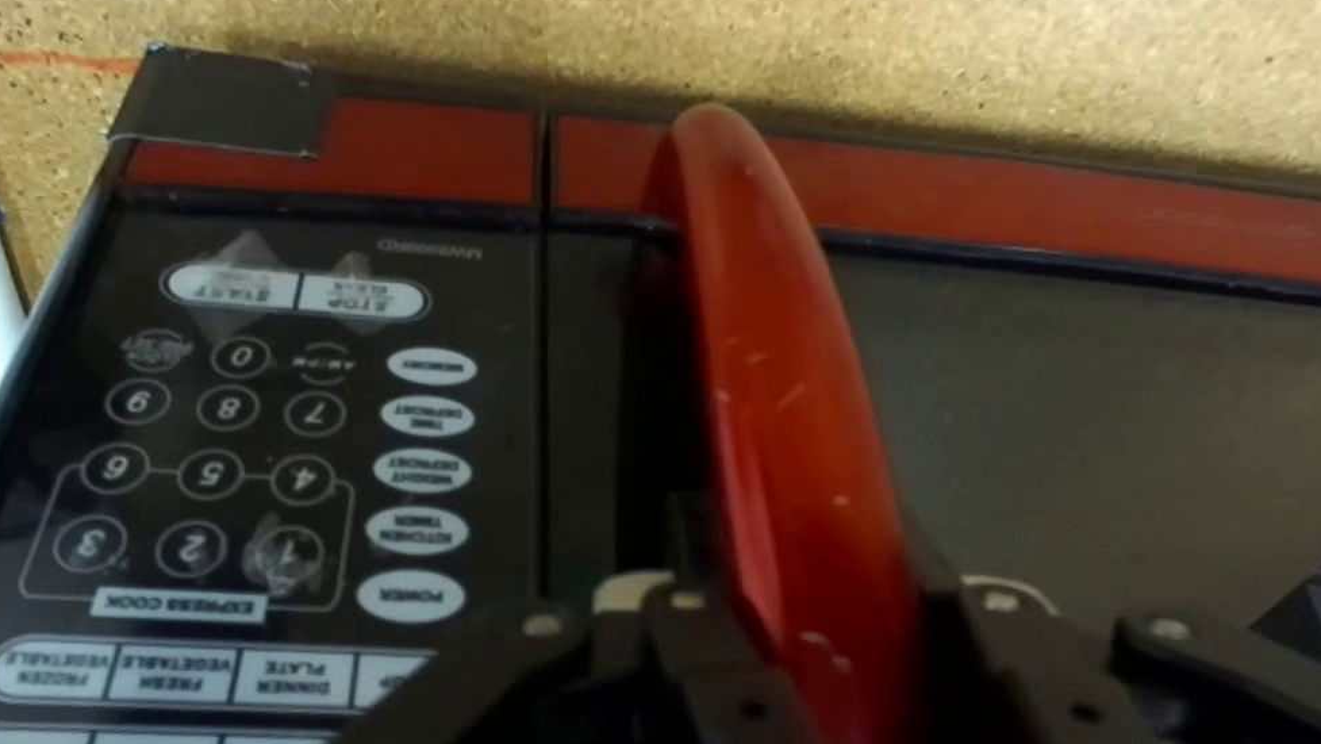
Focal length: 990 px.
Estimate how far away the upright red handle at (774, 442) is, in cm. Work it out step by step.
Actual size: about 2.5 cm
Opposite edges: (712, 454), (875, 423)
Size in pixels = sqrt((875 - 712)^2 + (454 - 423)^2) = 166 px
Distance from the camera = focal length * actual size / size in pixels = 990 * 2.5 / 166 = 14.9 cm
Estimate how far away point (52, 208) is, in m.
0.311
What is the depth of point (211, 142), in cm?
22.3
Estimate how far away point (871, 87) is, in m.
0.290
